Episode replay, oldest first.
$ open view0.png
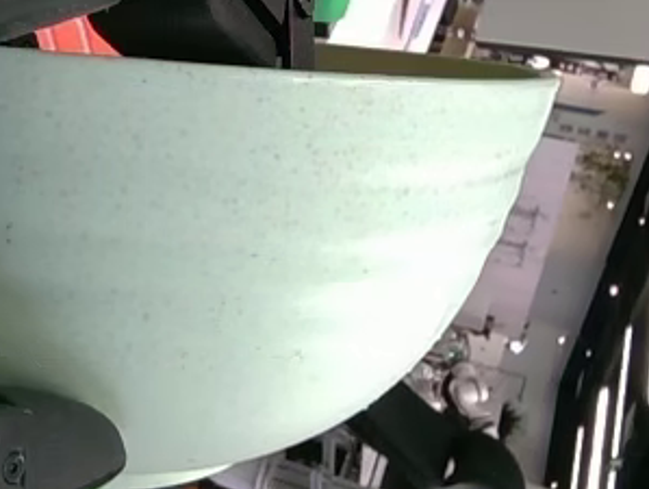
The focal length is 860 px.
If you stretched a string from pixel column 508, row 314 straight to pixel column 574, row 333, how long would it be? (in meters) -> I'd say 0.45 m.
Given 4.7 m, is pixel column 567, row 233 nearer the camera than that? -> nope
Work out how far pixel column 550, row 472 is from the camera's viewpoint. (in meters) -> 6.52 m, roughly.
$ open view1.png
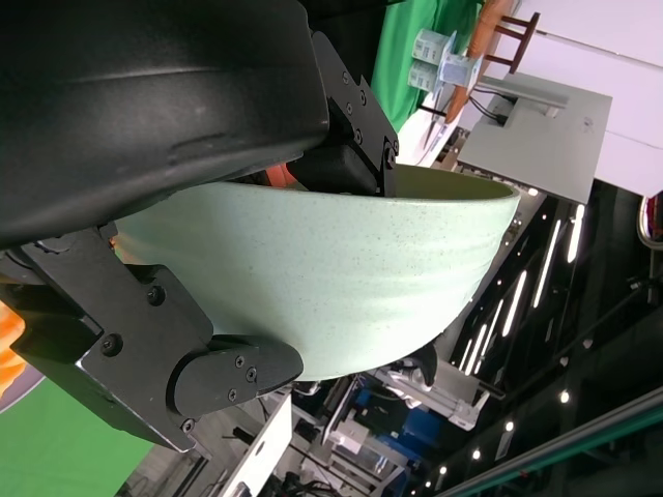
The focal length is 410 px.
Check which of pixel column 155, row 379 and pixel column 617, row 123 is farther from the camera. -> Looks like pixel column 617, row 123.
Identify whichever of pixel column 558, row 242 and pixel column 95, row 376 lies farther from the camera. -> Pixel column 558, row 242, I'd say.
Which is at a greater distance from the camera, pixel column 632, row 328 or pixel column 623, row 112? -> Pixel column 632, row 328 is further.
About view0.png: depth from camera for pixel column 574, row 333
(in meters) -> About 6.28 m.
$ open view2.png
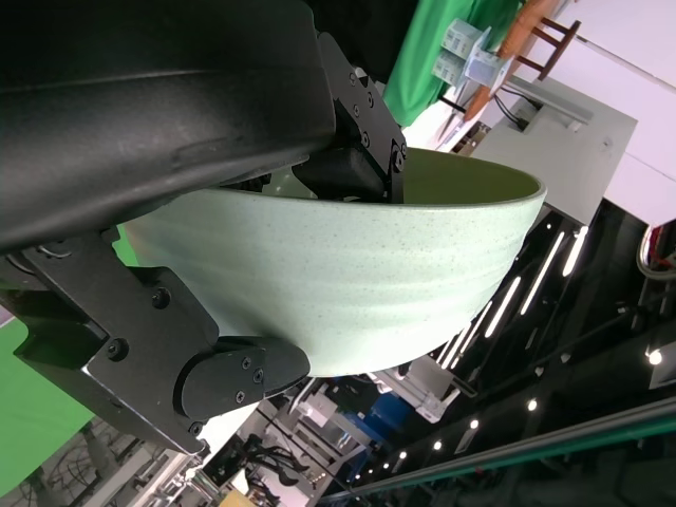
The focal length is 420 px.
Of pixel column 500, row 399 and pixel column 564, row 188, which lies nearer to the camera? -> The nearer one is pixel column 564, row 188.
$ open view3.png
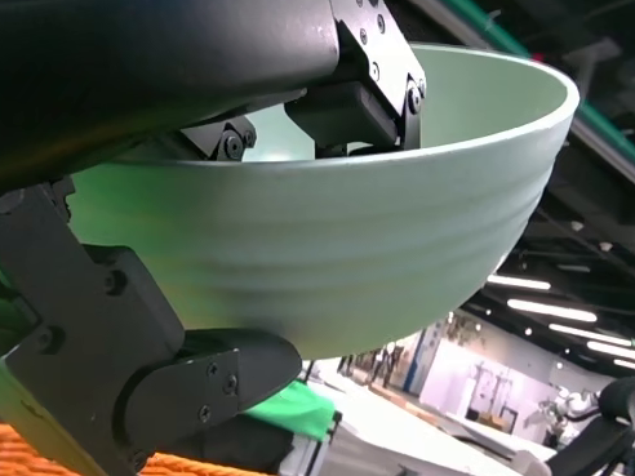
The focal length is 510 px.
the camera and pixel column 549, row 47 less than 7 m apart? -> yep
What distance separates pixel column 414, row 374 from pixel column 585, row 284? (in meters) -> roughly 2.47 m
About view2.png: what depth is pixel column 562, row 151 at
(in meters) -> Its depth is about 1.14 m.
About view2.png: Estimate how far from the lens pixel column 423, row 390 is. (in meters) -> Depth: 2.53 m.
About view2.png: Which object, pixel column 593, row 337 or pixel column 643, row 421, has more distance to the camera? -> That's pixel column 593, row 337.
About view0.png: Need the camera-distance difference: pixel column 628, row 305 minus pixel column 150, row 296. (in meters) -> Around 6.06 m deeper.
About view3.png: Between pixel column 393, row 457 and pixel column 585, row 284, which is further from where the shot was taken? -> pixel column 585, row 284
